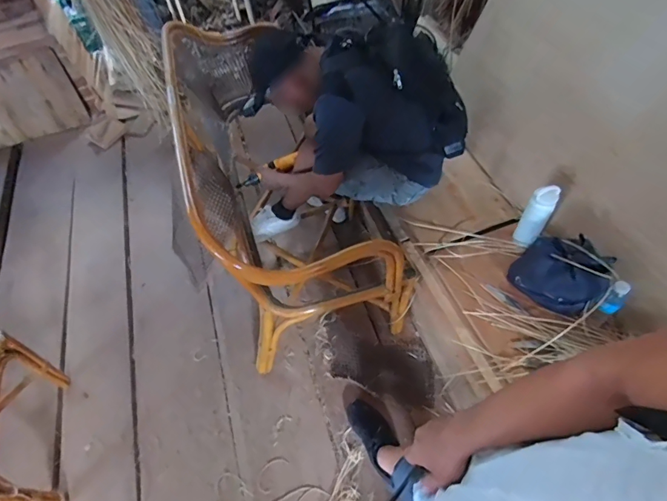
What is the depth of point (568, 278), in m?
1.05
